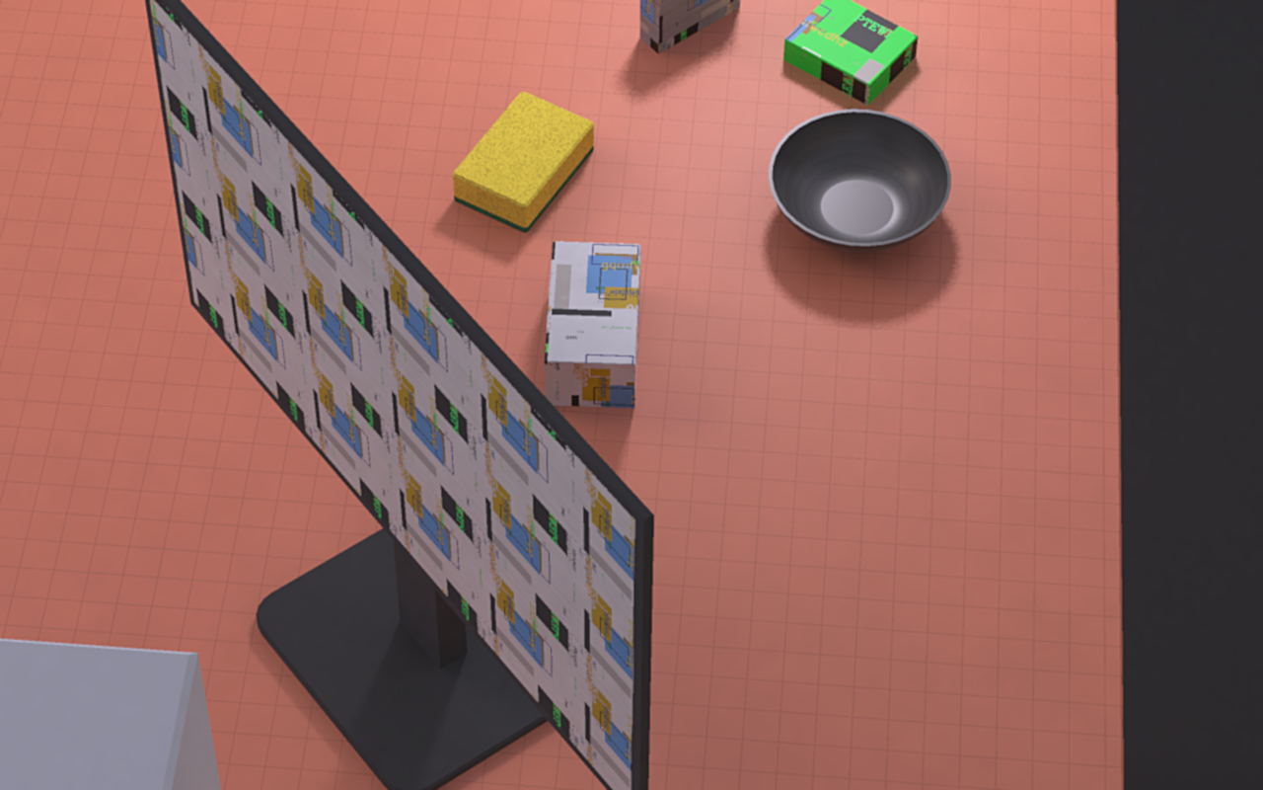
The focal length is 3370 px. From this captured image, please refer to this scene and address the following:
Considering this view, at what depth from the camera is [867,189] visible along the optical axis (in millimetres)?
2885

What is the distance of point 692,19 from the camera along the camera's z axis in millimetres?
2985

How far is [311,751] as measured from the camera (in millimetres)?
2537

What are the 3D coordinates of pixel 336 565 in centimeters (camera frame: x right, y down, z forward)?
(-23.0, 13.3, 263.1)

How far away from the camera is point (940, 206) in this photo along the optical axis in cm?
282.0

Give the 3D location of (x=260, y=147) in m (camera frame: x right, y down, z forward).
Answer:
(-0.254, -0.169, 2.303)

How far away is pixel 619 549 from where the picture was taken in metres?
2.106

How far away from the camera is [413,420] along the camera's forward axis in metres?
2.312

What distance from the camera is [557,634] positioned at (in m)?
2.278

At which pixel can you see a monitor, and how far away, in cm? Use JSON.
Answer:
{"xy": [413, 456], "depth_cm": 235.0}

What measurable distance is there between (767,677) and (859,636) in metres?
0.082

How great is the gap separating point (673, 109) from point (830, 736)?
65.5 centimetres

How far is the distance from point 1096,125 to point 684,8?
37.6cm

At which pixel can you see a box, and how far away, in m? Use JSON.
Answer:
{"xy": [851, 48], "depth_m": 2.955}

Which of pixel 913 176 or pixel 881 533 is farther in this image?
pixel 913 176

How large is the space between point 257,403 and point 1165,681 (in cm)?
124.0

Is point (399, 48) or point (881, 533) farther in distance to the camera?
point (399, 48)

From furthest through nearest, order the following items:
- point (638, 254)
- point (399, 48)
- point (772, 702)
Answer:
point (399, 48), point (638, 254), point (772, 702)

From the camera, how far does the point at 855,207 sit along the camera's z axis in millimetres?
2871
